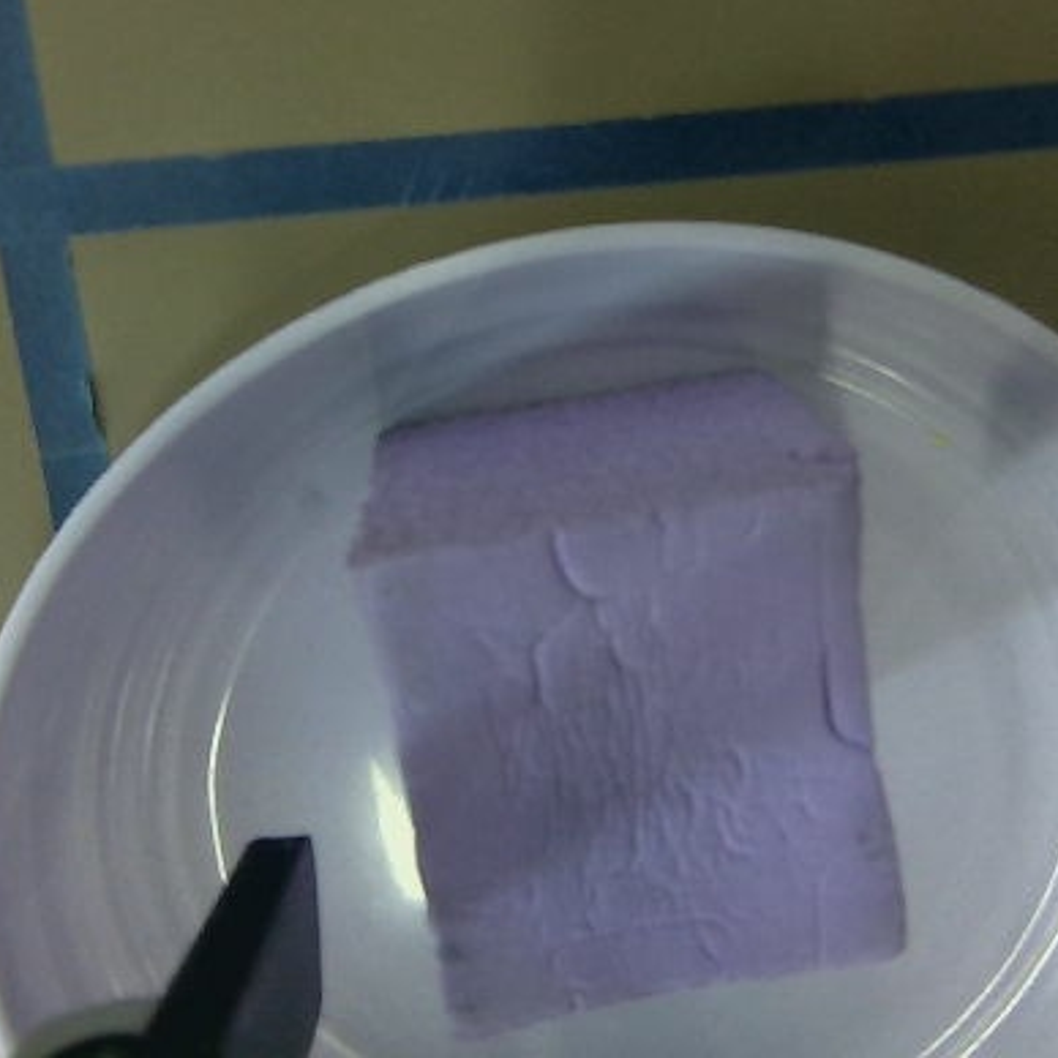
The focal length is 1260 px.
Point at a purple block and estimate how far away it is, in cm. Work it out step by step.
Position in the image: (606, 582)
Opposite edges: (399, 739), (860, 652)
Size in the image = sqrt((860 - 399)^2 + (739 - 652)^2) = 469 px
True size ≈ 5.2 cm
Depth = focal length * true size / size in the image = 1260 * 5.2 / 469 = 14.0 cm
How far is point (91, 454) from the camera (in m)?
0.19
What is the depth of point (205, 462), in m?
0.17
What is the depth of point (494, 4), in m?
0.18
